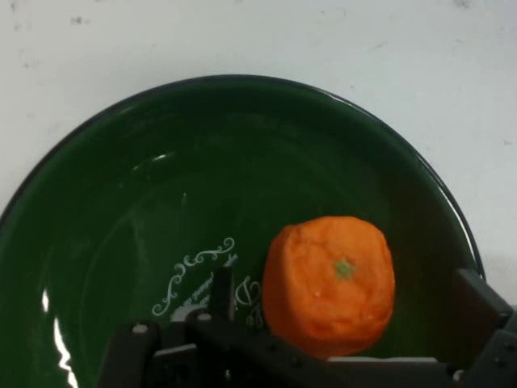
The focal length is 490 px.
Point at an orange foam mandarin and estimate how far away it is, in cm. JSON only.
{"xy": [329, 284], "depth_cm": 19.3}
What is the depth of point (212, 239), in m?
0.247
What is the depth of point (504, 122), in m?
0.271
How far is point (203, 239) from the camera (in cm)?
24.7
